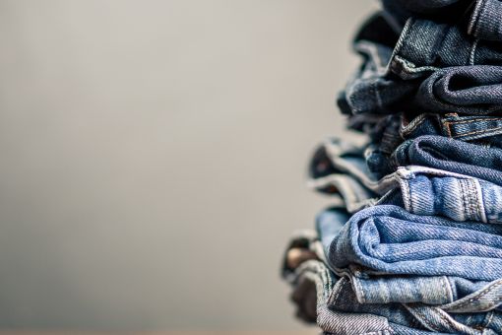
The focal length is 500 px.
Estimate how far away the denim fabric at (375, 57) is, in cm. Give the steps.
Endpoints: (385, 12), (355, 115)
Real size ≈ 9.0 cm
Size in pixels = √((385 - 355)² + (115 - 12)²) = 107 px
Distance = focal length × real size / size in pixels = 500 × 9.0 / 107 = 42.1 cm
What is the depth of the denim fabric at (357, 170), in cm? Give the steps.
Endpoints: (310, 160), (396, 182)
Real size ≈ 9.9 cm
Size in pixels = √((396 - 310)² + (182 - 160)²) = 89 px
Distance = focal length × real size / size in pixels = 500 × 9.9 / 89 = 55.6 cm
